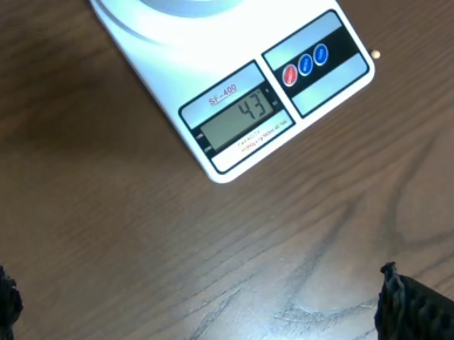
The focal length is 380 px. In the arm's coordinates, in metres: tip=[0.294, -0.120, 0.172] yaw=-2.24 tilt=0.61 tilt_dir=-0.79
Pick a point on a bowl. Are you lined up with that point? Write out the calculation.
Bowl: pixel (176, 5)
Spot straight below the gripper: (178, 247)
Gap right in the image ≈ -0.005 m
Gap up in the image ≈ 0.142 m
Image right, in the arm's axes = (cos(yaw), sin(yaw)) = (cos(-2.24), sin(-2.24)) = (-0.620, -0.784)
Image up, in the arm's axes = (-sin(yaw), cos(yaw)) = (0.784, -0.620)
Move = gap right · image right + gap up · image up = -0.005 · (-0.620, -0.784) + 0.142 · (0.784, -0.620) = (0.114, -0.084) m
Goal = tip + move = (0.294, -0.120) + (0.114, -0.084) = (0.408, -0.204) m
Distance to move = √(0.114² + (-0.084)²) = 0.142 m
Lined up (within 0.02 m)? 0.142 ≥ 0.02, so no
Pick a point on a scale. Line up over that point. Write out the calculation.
Scale: pixel (249, 69)
Spot straight below the gripper: (178, 247)
Gap right in the image ≈ 0.047 m
Gap up in the image ≈ 0.125 m
Image right, in the arm's axes = (cos(yaw), sin(yaw)) = (cos(-2.24), sin(-2.24)) = (-0.620, -0.784)
Image up, in the arm's axes = (-sin(yaw), cos(yaw)) = (0.784, -0.620)
Move = gap right · image right + gap up · image up = 0.047 · (-0.620, -0.784) + 0.125 · (0.784, -0.620) = (0.069, -0.114) m
Goal = tip + move = (0.294, -0.120) + (0.069, -0.114) = (0.363, -0.234) m
Distance to move = √(0.069² + (-0.114)²) = 0.133 m
Lined up before the move (within 0.02 m)? 0.133 ≥ 0.02, so no
